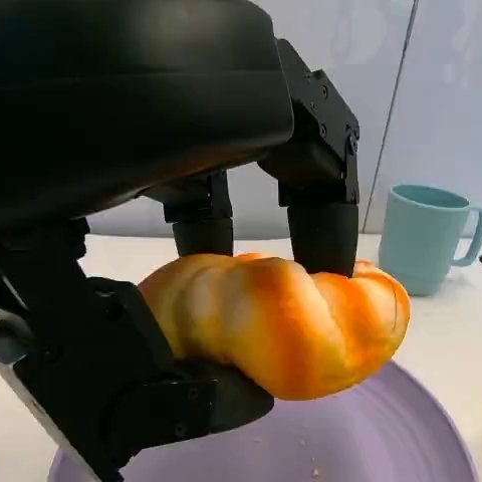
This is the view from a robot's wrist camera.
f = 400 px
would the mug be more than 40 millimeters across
yes
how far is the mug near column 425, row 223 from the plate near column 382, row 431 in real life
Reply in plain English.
roughly 187 millimeters
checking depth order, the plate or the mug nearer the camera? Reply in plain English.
The plate, I think.
